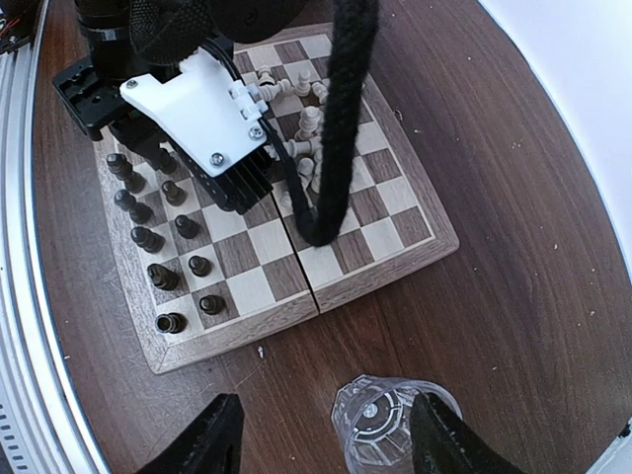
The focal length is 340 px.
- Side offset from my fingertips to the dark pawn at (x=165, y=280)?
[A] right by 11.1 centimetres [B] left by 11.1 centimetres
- B
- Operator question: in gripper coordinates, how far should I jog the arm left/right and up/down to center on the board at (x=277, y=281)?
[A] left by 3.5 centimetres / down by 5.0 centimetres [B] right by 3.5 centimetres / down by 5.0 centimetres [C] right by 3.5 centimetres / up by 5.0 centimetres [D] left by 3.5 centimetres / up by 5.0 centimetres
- A
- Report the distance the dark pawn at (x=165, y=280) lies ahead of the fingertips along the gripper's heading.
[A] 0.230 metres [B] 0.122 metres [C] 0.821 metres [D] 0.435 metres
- B
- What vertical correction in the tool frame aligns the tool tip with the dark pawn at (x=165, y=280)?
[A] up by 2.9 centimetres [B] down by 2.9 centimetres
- B
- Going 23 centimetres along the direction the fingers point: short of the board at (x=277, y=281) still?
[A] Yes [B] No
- B
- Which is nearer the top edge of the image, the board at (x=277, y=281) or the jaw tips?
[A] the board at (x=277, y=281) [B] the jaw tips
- A
